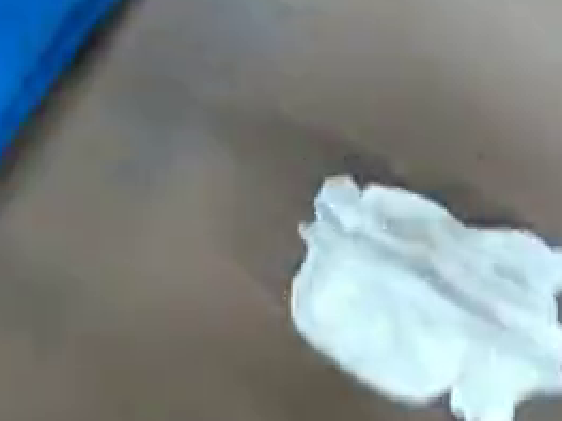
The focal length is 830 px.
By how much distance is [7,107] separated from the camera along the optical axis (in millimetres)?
269

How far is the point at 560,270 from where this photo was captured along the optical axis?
0.870 ft

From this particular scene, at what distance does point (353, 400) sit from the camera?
0.973 feet

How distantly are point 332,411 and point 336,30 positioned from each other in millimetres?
134

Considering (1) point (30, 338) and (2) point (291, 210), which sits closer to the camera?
(2) point (291, 210)

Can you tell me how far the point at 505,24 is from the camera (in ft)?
0.842

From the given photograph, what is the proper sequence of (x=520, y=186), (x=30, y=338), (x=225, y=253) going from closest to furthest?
(x=520, y=186), (x=225, y=253), (x=30, y=338)

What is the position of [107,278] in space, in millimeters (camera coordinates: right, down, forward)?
(-61, 24, 305)

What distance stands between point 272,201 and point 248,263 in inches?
0.95

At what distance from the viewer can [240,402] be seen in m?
0.305

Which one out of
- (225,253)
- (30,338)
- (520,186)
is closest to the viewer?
(520,186)

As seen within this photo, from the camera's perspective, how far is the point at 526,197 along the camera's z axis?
268 millimetres

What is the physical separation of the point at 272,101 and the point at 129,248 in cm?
7.4

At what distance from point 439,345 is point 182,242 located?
3.77 inches

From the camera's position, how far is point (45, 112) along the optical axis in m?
0.295

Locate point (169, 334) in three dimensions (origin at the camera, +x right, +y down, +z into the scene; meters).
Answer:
(-0.039, 0.045, 0.305)

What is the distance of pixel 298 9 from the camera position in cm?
26.9

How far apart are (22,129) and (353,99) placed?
0.116 meters

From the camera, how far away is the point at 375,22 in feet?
0.870

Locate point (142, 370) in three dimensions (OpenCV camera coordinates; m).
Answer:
(-0.050, 0.058, 0.310)

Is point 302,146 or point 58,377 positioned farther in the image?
point 58,377

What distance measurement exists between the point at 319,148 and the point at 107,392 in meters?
0.122
